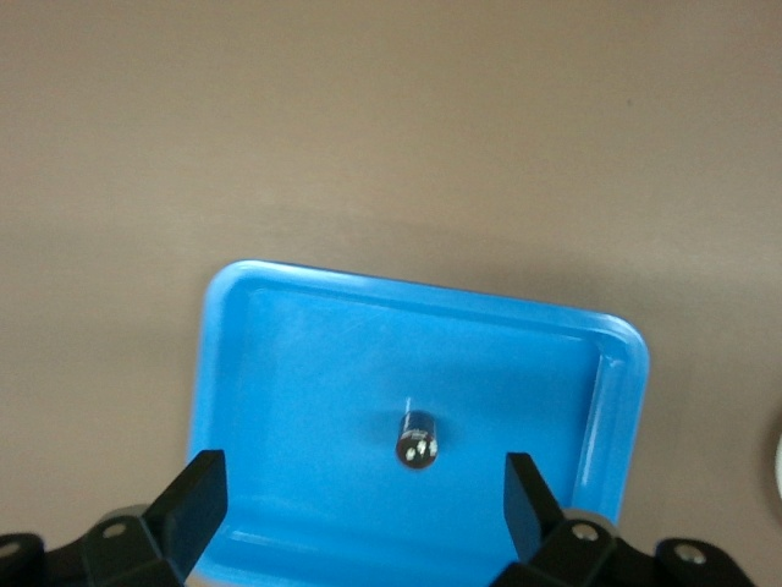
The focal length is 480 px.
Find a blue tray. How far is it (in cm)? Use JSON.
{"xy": [319, 357], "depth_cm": 38.3}
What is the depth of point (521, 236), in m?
0.366
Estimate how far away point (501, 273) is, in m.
0.369
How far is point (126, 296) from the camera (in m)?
0.389
